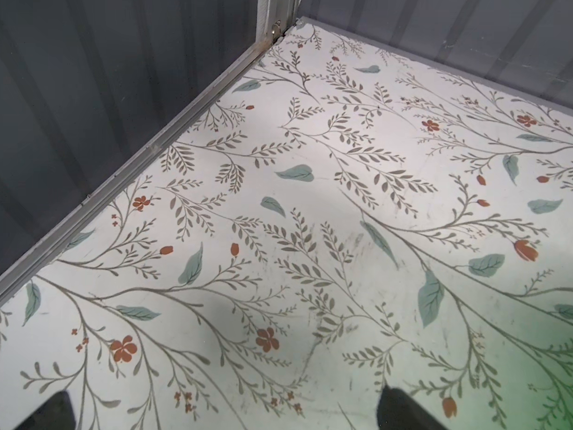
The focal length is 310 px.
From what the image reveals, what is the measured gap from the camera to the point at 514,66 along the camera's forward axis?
401 mm

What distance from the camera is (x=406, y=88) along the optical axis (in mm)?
360

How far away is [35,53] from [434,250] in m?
0.307

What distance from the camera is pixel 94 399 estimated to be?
0.159 m

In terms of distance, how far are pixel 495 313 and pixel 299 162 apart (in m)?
0.169

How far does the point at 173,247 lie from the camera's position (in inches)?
8.62

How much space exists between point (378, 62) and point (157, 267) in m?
0.319

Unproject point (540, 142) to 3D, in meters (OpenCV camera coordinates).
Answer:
(0.223, -0.060, 0.337)

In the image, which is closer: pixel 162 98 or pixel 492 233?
pixel 492 233

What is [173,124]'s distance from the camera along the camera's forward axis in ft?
1.096

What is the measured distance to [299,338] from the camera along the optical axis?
0.201 metres

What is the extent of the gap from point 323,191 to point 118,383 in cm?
19.7

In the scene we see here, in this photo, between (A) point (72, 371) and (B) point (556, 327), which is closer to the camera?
(A) point (72, 371)

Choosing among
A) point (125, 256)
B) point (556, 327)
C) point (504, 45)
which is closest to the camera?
point (125, 256)

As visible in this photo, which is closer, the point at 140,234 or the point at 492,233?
the point at 140,234

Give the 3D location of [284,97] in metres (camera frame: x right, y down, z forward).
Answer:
(-0.005, -0.111, 0.328)

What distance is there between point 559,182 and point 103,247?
372 millimetres

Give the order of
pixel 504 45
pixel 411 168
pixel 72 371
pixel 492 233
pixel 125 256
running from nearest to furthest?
1. pixel 72 371
2. pixel 125 256
3. pixel 492 233
4. pixel 411 168
5. pixel 504 45

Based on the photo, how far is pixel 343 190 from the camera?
27.3cm

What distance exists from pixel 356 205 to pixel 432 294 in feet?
0.259

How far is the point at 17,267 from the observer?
0.668 feet

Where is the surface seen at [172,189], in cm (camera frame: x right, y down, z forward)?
(-9.5, -1.9, 24.6)

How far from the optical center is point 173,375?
17.4 cm
